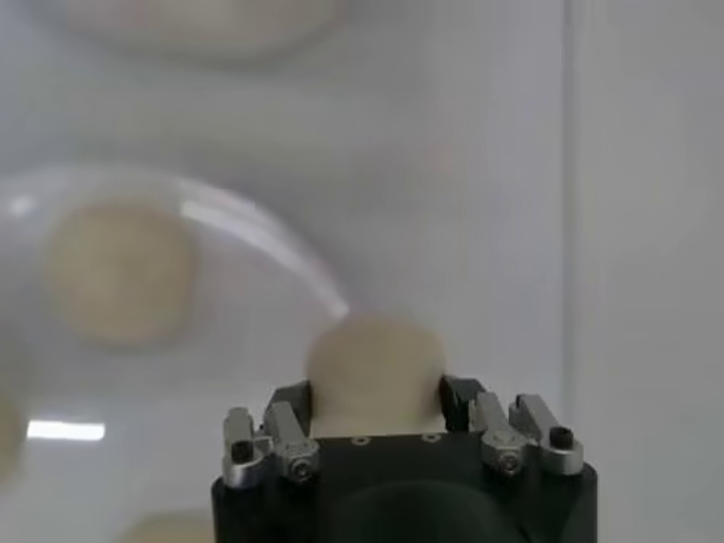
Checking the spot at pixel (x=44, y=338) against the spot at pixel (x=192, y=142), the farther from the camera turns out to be the spot at pixel (x=192, y=142).
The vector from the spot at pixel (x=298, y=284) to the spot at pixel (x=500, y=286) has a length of 0.153 m.
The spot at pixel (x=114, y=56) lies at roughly 0.268 m from the camera.
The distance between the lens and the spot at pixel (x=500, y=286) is 0.356 m.
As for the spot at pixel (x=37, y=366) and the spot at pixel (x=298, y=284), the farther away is the spot at pixel (x=298, y=284).
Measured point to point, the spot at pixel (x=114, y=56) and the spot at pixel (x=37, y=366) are 0.171 m apart.
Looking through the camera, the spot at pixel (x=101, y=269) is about 0.252 m away.
